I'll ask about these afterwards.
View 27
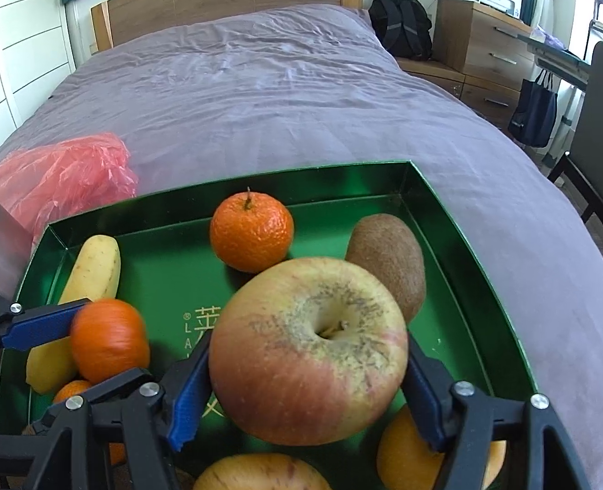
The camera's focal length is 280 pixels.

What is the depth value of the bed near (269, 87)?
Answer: Roughly 39.6 cm from the viewpoint.
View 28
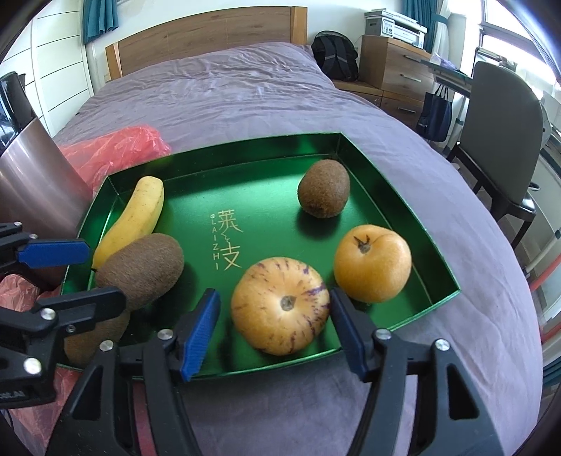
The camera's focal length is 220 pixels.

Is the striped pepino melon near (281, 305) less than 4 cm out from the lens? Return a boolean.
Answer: false
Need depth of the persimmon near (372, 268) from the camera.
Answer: Looks like 11.3 cm.
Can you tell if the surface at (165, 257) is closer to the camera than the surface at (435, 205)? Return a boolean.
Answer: true
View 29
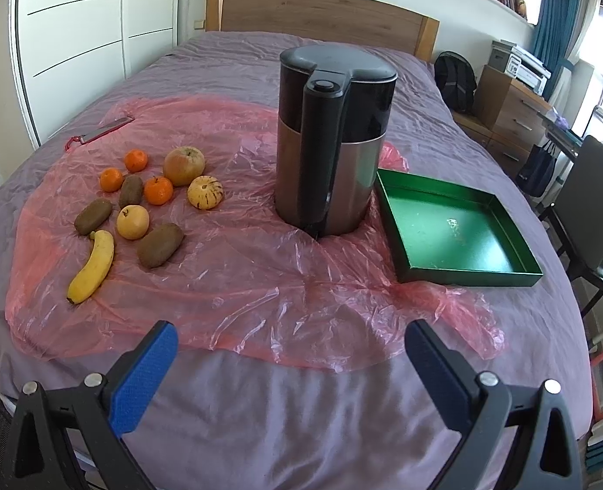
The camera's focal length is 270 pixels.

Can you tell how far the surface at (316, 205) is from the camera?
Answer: Approximately 26.2 cm.
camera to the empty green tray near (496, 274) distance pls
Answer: 31.1 cm.
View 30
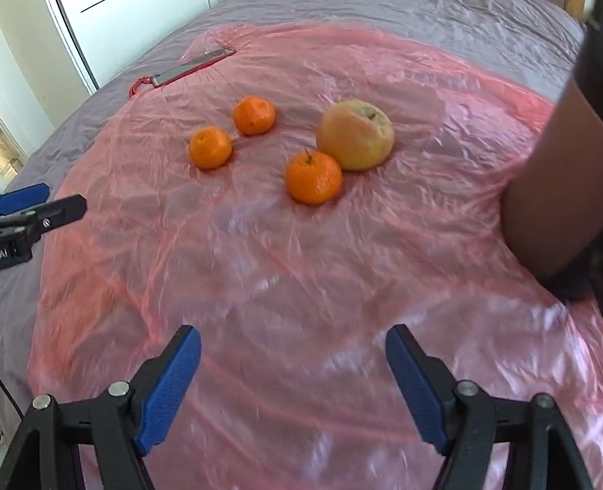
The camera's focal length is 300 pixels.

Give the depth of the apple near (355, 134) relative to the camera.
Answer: That's 23.9 cm.
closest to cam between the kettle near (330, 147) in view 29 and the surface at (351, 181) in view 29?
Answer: The kettle near (330, 147) in view 29, by the look of it.
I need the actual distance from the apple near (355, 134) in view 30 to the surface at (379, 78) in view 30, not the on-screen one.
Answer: Around 13.2 cm, point to point.
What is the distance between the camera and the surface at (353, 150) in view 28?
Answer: 21.9 cm.
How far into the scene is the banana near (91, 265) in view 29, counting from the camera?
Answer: Roughly 26.6 cm.
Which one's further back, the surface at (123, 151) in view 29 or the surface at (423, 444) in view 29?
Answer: The surface at (123, 151) in view 29, it's more distant.
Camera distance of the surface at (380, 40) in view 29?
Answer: About 131.3 cm.
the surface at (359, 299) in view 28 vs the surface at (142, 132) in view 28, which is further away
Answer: the surface at (142, 132) in view 28
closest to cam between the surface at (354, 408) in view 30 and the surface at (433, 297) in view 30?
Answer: the surface at (354, 408) in view 30
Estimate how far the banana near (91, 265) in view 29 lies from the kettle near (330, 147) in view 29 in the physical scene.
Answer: Roughly 31.8 cm.
